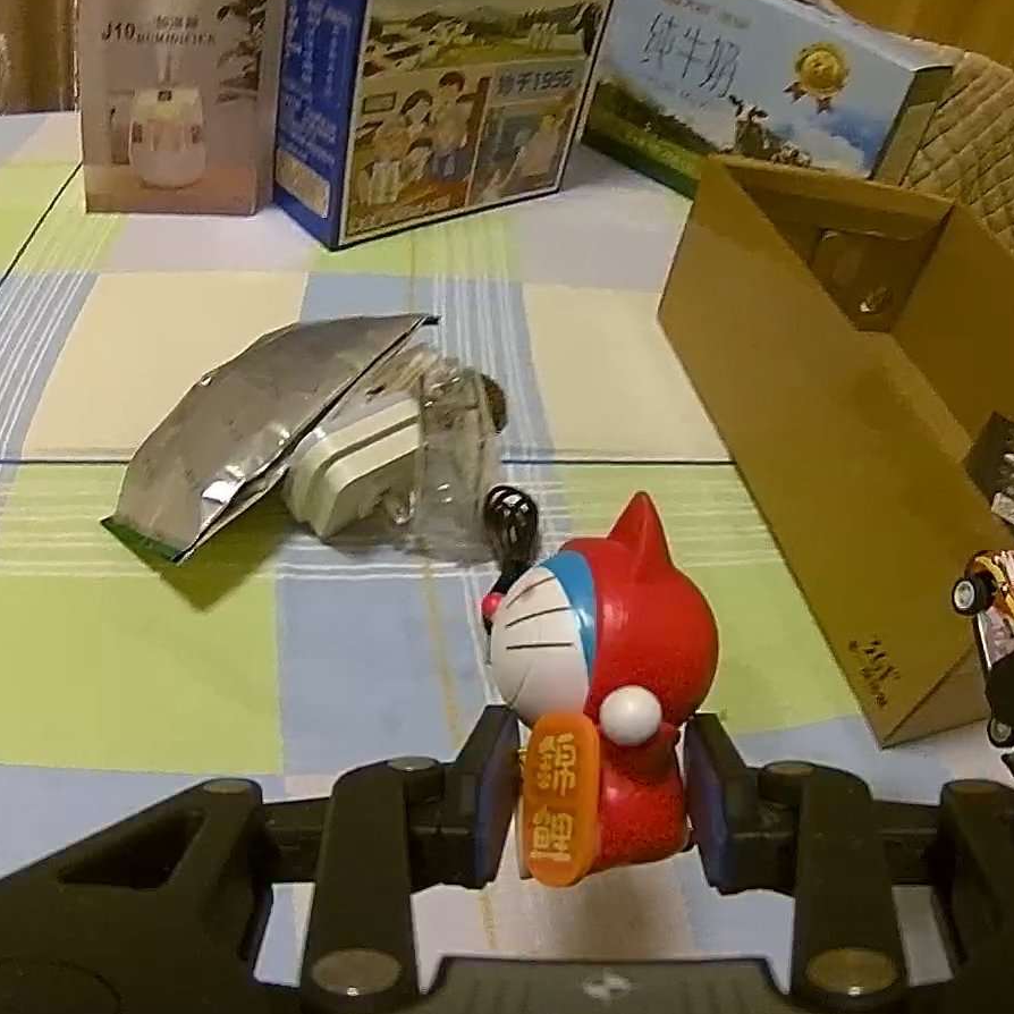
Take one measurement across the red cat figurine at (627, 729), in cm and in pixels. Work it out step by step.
Actual size ≈ 6.1 cm
Edge pixels: (571, 541), (665, 857)
Size in the image = √((665 - 571)² + (857 - 541)²) = 330 px
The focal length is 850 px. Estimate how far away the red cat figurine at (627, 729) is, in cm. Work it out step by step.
Distance = focal length × actual size / size in the image = 850 × 6.1 / 330 = 15.7 cm
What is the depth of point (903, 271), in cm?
60.4
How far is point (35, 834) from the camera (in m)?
0.253
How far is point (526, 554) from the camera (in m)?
0.395
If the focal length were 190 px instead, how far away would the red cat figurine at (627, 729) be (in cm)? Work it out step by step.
Distance = focal length × actual size / size in the image = 190 × 6.1 / 330 = 3.5 cm
